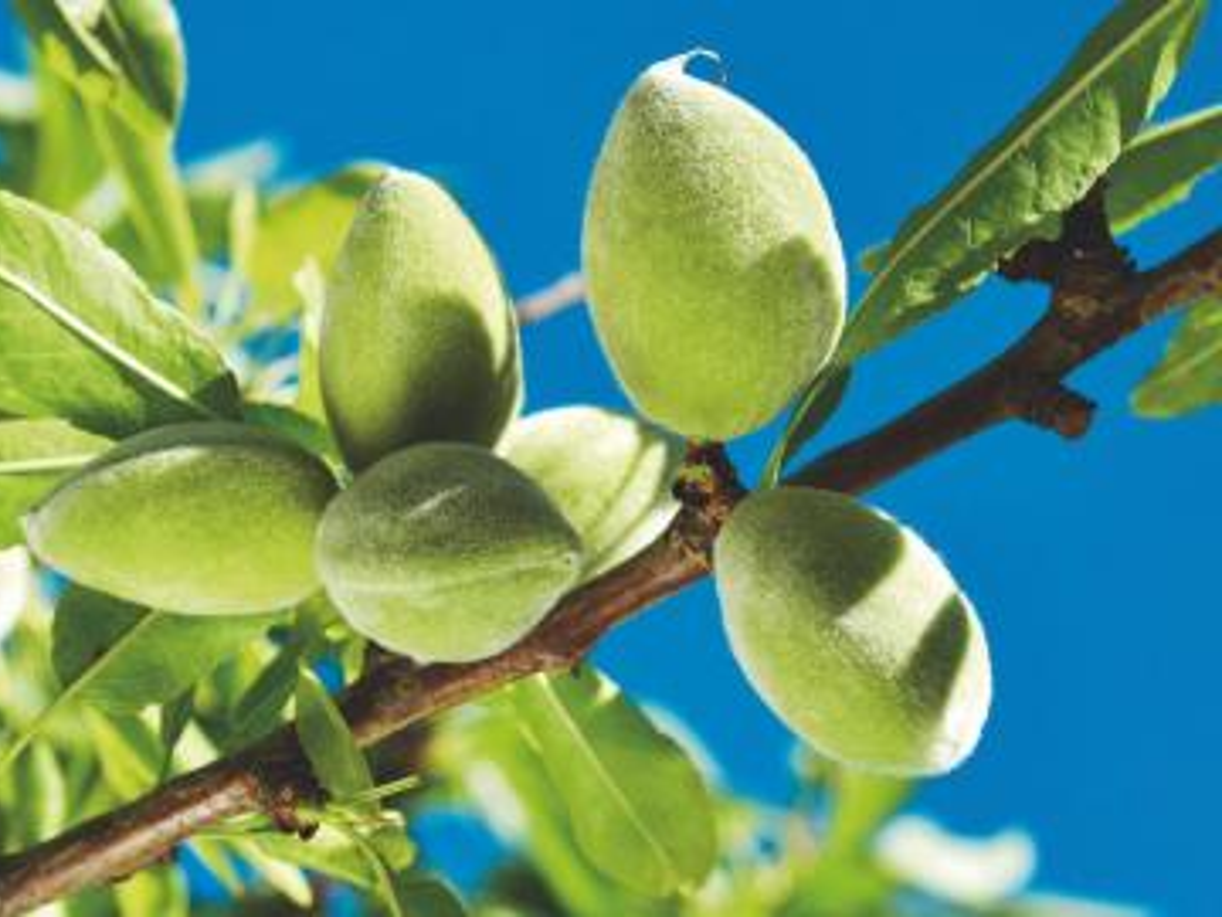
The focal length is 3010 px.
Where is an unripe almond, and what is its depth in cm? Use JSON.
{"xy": [707, 256], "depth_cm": 28.5}
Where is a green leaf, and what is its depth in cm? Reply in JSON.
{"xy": [59, 314], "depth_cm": 31.2}
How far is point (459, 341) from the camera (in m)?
0.30
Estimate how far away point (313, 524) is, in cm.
29.9
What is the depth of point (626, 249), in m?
0.29
